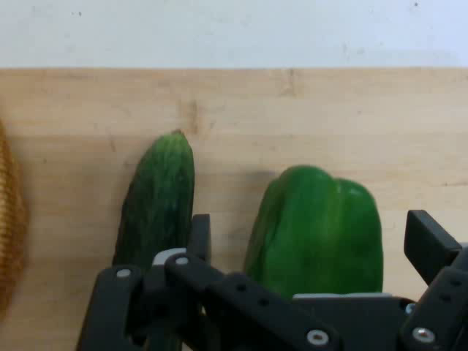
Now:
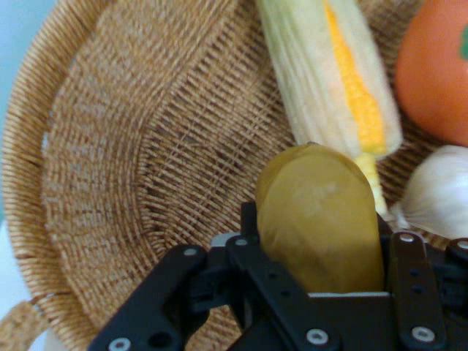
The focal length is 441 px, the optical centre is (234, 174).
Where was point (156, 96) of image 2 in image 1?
out of view
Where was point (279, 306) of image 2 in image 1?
on the gripper
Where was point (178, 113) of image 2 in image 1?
out of view
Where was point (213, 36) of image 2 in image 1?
out of view
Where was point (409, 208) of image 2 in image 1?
out of view
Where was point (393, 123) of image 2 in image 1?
out of view
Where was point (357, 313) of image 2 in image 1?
on the gripper
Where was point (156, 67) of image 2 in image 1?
out of view
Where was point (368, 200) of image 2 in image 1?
out of view
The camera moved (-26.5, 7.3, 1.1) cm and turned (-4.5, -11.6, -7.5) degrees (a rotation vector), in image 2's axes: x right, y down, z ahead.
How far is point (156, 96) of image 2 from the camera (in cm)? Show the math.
Match in image 1: out of view, so can't triangulate
Depth ≈ 27.7 cm
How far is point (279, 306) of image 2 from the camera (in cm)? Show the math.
Match in image 1: it moves with the camera, so can't triangulate
Depth ≈ 10.5 cm
